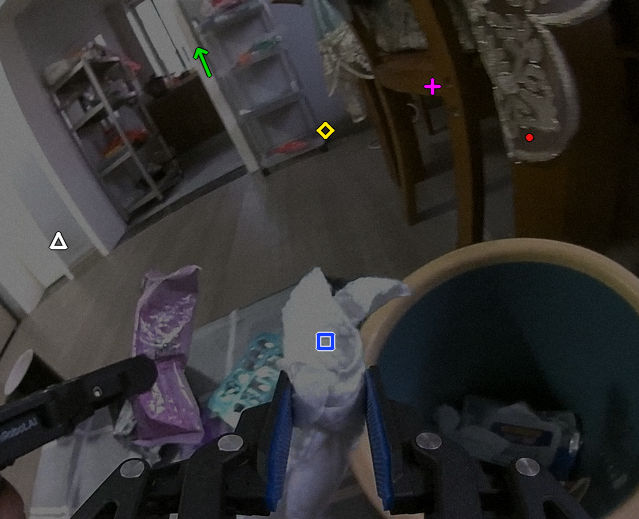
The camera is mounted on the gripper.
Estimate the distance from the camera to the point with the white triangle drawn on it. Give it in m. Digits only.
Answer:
1.74
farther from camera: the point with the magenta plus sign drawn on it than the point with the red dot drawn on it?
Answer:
Yes
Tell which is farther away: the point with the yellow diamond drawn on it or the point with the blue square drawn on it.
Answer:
point with the yellow diamond drawn on it
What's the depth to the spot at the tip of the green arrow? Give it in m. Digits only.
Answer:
1.31
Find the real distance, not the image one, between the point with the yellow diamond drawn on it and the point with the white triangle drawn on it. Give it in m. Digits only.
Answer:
1.88
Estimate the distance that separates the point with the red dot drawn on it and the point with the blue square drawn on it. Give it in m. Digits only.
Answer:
0.29
